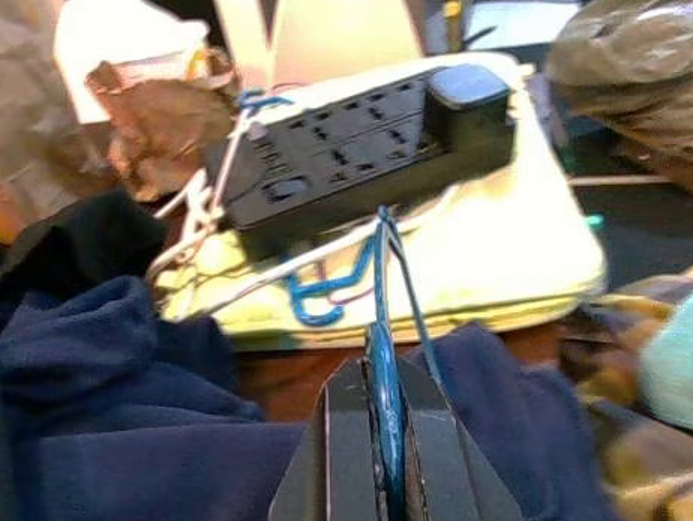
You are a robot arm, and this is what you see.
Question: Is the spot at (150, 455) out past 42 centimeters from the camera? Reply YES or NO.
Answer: NO

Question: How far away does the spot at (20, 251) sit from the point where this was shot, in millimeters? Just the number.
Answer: 238

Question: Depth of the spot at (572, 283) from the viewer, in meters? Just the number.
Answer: 0.299

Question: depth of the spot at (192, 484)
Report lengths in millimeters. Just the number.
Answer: 177

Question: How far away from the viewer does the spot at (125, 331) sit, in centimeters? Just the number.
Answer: 23.3

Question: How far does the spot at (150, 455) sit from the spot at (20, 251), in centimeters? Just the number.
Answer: 11.2

